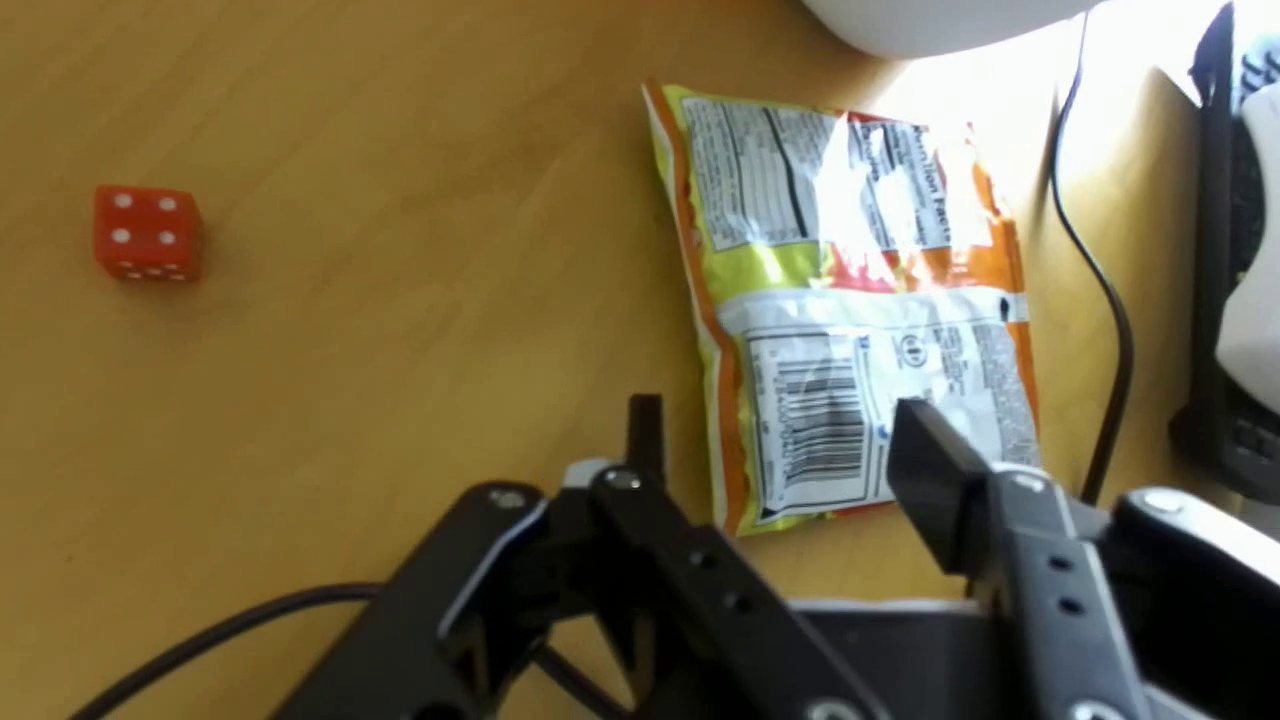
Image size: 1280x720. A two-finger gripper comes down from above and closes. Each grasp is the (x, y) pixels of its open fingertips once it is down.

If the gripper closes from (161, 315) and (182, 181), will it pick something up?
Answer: Yes

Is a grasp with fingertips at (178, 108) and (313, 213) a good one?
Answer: No

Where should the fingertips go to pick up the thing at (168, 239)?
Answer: [[38, 234], [262, 254]]

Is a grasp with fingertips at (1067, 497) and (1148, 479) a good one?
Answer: No

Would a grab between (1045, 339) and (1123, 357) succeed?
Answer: Yes

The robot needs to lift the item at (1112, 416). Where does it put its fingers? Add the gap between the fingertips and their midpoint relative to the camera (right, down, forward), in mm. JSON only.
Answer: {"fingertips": [[1054, 337], [1109, 343]], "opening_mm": 28, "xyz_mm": [152, -8, 256]}

